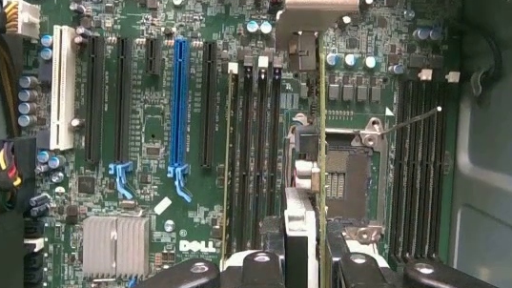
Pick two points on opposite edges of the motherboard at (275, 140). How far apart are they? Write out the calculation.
True size ≈ 30.6 cm
Endpoints: (39, 151), (453, 132)
Size in pixels = sqrt((453 - 39)^2 + (151 - 132)^2) = 414 px
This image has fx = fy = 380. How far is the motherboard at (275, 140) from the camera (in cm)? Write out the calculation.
Distance from the camera = focal length * true size / size in pixels = 380 * 30.6 / 414 = 28.1 cm
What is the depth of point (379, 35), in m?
0.28
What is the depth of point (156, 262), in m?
0.28
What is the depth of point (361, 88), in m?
0.27
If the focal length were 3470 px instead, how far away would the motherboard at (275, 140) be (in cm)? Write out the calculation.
Distance from the camera = focal length * true size / size in pixels = 3470 * 30.6 / 414 = 256.5 cm
